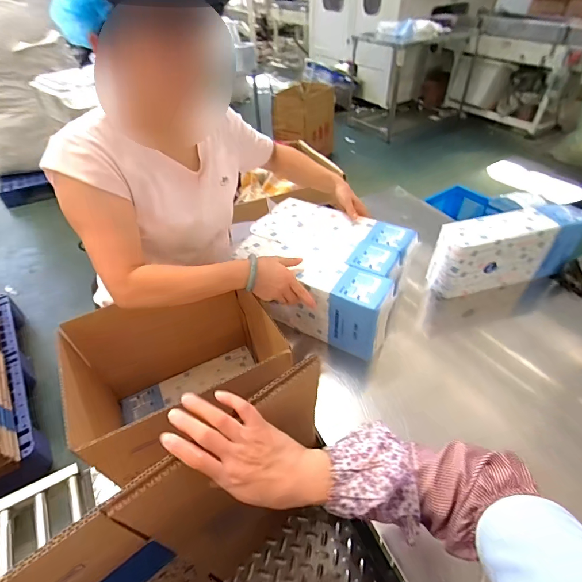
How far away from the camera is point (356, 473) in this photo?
34.2 cm

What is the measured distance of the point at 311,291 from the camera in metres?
0.655

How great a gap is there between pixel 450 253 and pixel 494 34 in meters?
2.092

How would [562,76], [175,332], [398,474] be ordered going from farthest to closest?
[562,76], [175,332], [398,474]

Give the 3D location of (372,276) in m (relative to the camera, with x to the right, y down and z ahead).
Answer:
(0.155, -0.028, 0.658)

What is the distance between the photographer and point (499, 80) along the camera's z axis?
2.102 meters

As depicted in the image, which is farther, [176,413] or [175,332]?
[175,332]

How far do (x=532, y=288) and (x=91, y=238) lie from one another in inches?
38.92

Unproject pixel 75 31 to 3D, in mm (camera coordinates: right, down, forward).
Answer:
(-292, -353, 469)

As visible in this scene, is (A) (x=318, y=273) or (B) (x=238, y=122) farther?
(B) (x=238, y=122)

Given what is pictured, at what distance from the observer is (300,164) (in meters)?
0.831

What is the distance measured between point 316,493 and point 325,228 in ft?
1.827

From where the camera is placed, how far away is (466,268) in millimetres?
733

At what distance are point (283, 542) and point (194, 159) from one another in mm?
834

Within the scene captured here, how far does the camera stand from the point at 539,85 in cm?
186.8

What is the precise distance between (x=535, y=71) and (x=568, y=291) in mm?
1712

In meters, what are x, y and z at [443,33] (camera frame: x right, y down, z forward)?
(0.978, -1.651, 2.210)

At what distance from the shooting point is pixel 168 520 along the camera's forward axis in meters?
0.759

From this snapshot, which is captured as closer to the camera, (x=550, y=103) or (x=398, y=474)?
(x=398, y=474)

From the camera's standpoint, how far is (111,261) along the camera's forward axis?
0.569 m

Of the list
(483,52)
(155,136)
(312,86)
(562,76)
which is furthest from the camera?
(312,86)

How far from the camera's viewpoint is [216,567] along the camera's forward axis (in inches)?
28.57

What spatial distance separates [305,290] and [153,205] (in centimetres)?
30.4
